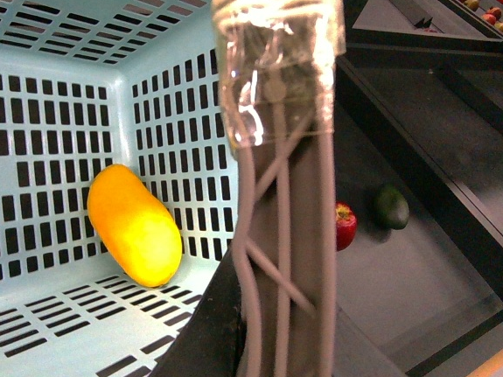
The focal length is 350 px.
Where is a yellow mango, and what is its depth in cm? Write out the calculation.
Pixel: (134, 226)
Endpoints: (95, 177), (173, 275)
Size in pixels = sqrt((173 - 95)^2 + (275 - 177)^2) = 125 px
Physical size: about 11.0 cm
Distance from the camera = focal length * physical size / size in pixels = 350 * 11.0 / 125 = 30.8 cm
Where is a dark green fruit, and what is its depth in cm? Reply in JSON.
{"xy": [391, 208], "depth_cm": 68.3}
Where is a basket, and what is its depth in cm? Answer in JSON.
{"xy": [31, 137], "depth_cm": 28.7}
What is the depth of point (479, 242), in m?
0.700
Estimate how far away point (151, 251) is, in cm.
28.0
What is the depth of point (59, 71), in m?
0.303
